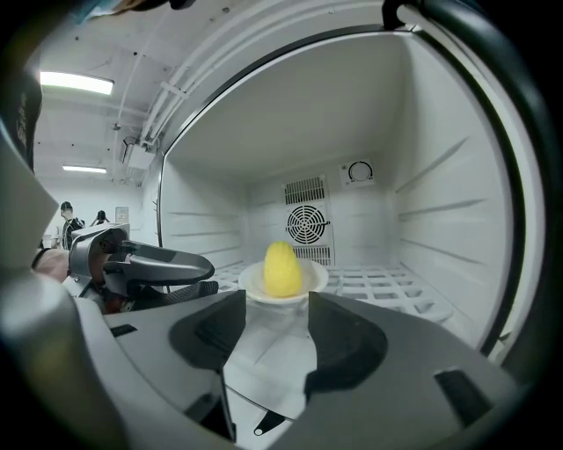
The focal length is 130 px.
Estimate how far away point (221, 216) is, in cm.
29.2
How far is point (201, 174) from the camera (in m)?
0.25
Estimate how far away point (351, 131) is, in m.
0.16
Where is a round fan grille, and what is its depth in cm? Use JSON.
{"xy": [305, 221], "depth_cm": 27.3}
